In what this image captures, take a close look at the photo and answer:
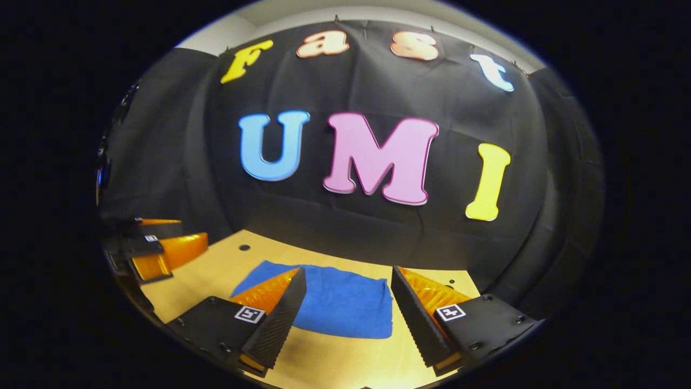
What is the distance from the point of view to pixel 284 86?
0.535 m

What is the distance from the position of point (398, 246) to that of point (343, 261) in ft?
0.777

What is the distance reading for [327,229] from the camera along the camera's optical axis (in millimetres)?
666

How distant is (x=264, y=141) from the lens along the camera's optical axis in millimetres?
616

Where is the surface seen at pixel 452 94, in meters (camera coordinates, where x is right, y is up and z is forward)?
(0.378, 0.422, 0.419)

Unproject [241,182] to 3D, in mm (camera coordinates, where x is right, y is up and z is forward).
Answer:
(-473, 83, 669)

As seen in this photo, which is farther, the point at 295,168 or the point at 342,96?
the point at 295,168

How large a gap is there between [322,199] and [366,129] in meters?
0.320

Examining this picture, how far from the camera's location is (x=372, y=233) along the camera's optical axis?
2.048 ft

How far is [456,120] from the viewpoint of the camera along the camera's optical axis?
44.2 centimetres

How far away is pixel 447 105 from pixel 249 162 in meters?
0.801

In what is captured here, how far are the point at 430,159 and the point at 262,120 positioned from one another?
2.165 feet

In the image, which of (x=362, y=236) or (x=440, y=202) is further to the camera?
(x=362, y=236)

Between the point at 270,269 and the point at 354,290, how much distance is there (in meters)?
0.319

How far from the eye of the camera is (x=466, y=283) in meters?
0.505

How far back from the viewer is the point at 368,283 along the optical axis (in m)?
0.527

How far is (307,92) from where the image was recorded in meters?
0.530

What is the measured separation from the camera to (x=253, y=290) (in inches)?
3.74

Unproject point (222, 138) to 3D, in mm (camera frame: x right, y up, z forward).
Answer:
(-578, 317, 606)

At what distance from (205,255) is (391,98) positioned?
39.31 inches
